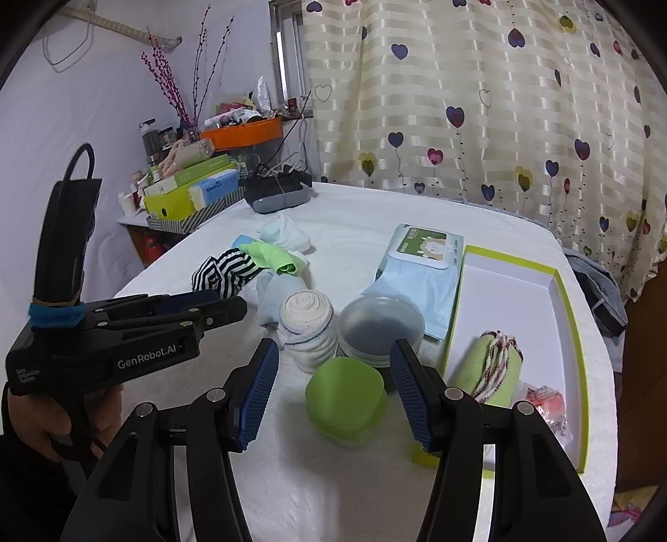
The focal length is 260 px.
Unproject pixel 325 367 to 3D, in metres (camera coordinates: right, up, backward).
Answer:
(-0.004, -0.060, -0.168)

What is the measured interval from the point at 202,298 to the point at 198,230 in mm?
391

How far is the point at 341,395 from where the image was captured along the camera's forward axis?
151 mm

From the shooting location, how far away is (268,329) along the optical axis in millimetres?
276

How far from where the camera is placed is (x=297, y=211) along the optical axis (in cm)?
52.5

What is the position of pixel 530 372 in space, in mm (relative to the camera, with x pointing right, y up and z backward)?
(200, -93, -188)

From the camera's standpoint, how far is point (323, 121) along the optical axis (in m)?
0.604

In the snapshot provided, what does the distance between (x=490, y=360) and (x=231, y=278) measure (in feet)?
0.980

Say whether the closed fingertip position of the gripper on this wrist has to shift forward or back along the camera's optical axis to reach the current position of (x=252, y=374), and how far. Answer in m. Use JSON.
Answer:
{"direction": "back", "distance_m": 0.041}

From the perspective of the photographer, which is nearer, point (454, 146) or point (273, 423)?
point (273, 423)

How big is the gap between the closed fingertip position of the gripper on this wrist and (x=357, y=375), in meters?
0.044

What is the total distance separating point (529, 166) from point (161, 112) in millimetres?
1458

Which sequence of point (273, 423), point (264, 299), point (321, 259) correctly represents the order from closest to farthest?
point (273, 423) → point (264, 299) → point (321, 259)

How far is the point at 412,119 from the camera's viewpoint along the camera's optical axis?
1.893 feet

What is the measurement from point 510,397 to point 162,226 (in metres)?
0.764

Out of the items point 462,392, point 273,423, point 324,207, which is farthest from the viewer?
point 324,207

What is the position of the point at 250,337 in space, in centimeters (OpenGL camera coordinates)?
(-9.0, -6.4, -26.9)

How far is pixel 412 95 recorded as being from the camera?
53.7 centimetres

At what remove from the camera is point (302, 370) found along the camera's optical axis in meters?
0.224

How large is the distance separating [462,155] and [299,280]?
0.639 m

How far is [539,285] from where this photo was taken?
27.8 cm

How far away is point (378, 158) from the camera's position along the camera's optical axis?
663mm

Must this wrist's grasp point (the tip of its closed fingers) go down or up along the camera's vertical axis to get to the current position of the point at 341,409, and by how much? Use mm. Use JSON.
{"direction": "down", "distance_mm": 43}

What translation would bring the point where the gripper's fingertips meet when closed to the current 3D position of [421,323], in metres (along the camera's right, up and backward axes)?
(0.069, 0.002, -0.061)

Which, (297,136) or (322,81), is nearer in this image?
(322,81)

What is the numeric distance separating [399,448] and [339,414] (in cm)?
7.2

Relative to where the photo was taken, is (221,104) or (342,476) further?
(221,104)
